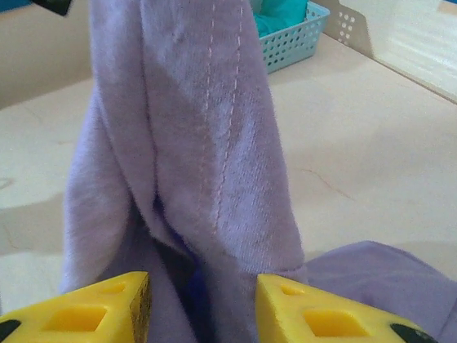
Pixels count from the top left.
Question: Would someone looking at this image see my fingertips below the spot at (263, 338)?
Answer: No.

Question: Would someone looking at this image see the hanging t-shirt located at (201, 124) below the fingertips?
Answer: No.

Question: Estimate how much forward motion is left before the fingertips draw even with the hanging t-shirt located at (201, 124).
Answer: Looks like 1.2 cm.

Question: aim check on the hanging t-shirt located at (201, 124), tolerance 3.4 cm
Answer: no

